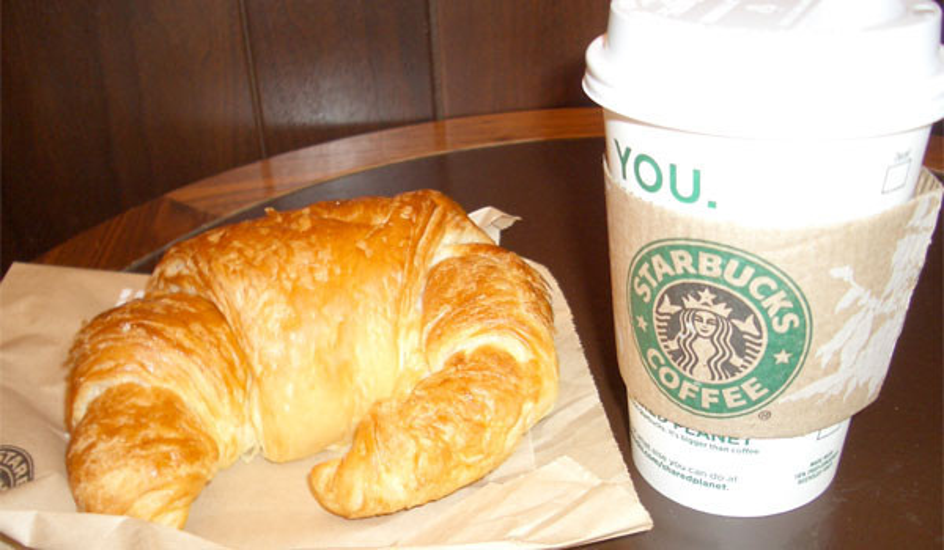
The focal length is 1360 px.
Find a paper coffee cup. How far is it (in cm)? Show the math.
Position in the image: (733, 465)
Edge pixels: (633, 456), (834, 475)
Size in the image = sqrt((834 - 633)**2 + (475 - 456)**2) = 202 px
True size ~ 5.8 cm
Distance = focal length * true size / size in the image = 1360 * 5.8 / 202 = 39.0 cm
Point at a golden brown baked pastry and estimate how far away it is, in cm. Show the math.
Position in the image: (317, 360)
Edge pixels: (66, 407), (548, 313)
Size in the image = sqrt((548 - 66)**2 + (407 - 313)**2) = 491 px
True size ~ 15.3 cm
Distance = focal length * true size / size in the image = 1360 * 15.3 / 491 = 42.4 cm
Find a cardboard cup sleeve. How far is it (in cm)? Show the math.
Position in the image: (760, 313)
Edge pixels: (615, 326), (908, 297)
Size in the image = sqrt((908 - 615)**2 + (326 - 297)**2) = 294 px
True size ~ 7.7 cm
Distance = focal length * true size / size in the image = 1360 * 7.7 / 294 = 35.6 cm
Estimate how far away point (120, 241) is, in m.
0.552
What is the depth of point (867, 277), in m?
0.352
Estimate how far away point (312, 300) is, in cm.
42.3
